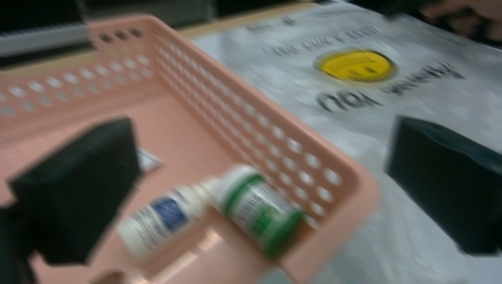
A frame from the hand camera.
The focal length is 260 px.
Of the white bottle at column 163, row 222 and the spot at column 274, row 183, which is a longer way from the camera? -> the spot at column 274, row 183
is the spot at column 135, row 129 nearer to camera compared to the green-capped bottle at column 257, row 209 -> no
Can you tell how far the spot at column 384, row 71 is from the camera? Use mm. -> approx. 372 millimeters
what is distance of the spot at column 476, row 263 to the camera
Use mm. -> approx. 179 millimeters
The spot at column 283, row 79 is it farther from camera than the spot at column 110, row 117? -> yes
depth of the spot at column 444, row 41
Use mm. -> approx. 439 millimeters
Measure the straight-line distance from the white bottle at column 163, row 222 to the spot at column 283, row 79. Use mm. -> approx. 248 millimeters
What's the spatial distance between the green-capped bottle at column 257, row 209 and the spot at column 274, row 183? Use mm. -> approx. 36 millimeters
